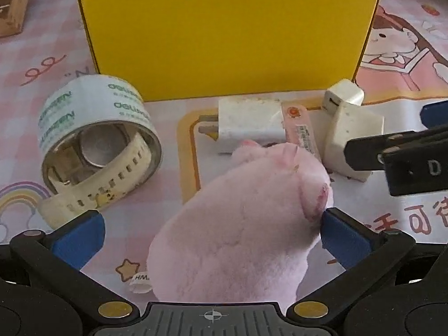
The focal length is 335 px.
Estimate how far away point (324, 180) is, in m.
0.138
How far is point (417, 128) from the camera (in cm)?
28.0
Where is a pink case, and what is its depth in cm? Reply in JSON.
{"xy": [297, 127], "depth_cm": 25.6}
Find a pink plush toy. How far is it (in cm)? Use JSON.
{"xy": [240, 224], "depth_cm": 13.4}
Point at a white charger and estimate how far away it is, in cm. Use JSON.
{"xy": [249, 123], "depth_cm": 24.9}
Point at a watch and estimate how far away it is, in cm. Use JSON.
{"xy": [100, 175], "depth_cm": 17.3}
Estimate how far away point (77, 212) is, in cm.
17.0
